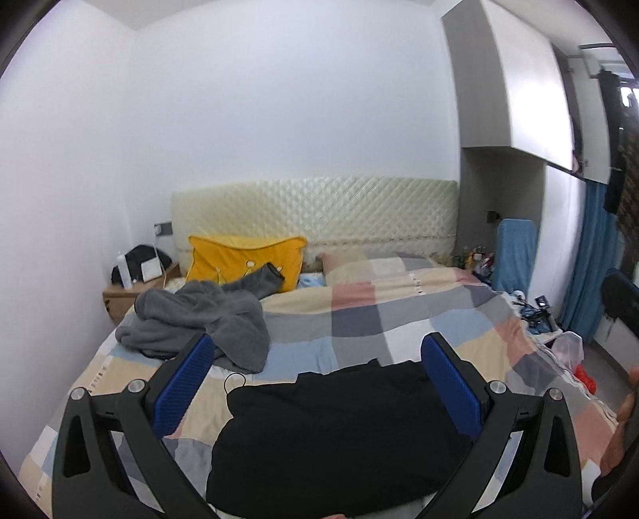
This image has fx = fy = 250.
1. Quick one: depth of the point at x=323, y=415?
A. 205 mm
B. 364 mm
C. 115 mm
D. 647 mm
B. 364 mm
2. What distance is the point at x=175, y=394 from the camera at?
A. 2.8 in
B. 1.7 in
A. 2.8 in
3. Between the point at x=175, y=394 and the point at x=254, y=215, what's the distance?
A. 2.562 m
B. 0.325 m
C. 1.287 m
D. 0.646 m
C. 1.287 m
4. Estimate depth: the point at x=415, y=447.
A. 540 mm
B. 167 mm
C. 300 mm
C. 300 mm
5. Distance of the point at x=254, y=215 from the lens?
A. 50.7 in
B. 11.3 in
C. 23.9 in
A. 50.7 in
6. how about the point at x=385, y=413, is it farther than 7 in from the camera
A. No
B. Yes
B. Yes
